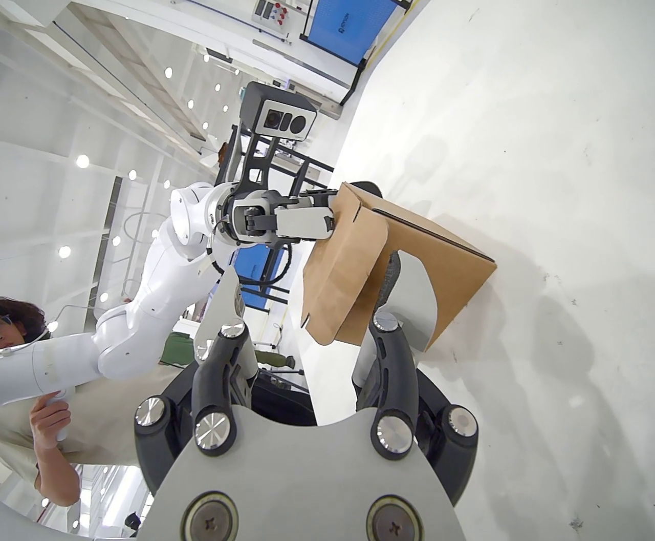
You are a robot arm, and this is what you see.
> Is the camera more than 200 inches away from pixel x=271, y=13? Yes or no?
no
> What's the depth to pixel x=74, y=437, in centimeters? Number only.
58
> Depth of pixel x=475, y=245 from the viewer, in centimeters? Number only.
15
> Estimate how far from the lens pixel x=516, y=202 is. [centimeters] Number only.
13
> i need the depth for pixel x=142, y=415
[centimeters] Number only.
6
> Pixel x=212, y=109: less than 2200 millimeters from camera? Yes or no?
no
